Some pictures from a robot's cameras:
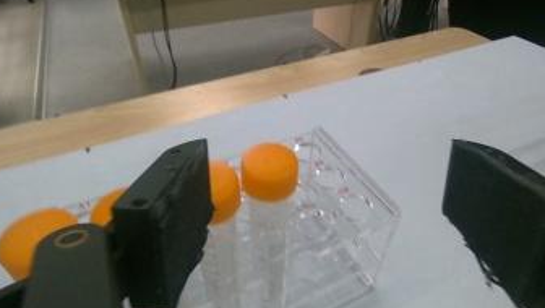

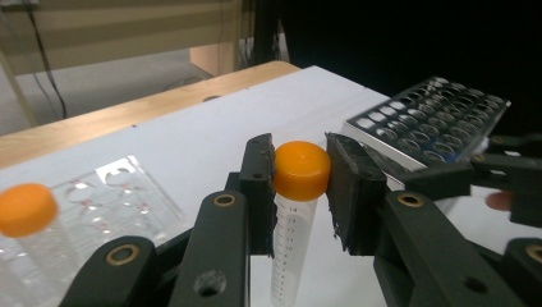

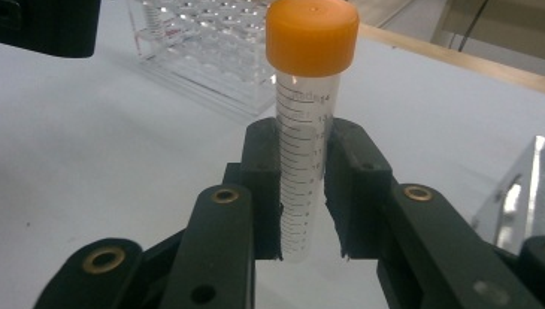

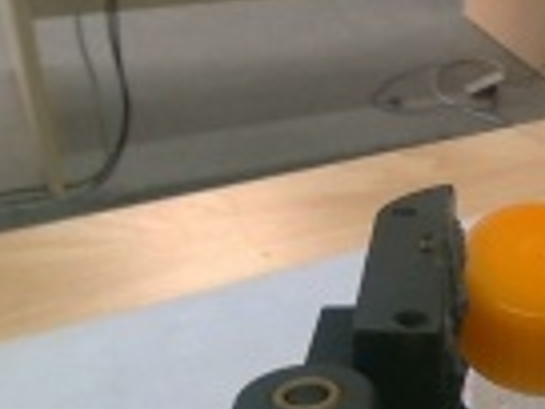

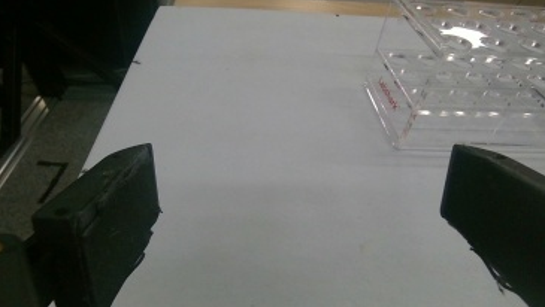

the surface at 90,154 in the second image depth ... 32 centimeters
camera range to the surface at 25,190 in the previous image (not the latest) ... 169 centimeters
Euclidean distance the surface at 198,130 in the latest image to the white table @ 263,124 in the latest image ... 4 centimeters
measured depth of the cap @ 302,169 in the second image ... 10 centimeters
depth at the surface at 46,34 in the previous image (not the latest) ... 155 centimeters
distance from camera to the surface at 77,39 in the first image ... 219 centimeters
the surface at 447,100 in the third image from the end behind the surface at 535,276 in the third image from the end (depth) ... 27 centimeters
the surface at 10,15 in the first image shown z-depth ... 250 centimeters
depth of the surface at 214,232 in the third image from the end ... 6 centimeters
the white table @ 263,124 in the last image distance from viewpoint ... 23 centimeters
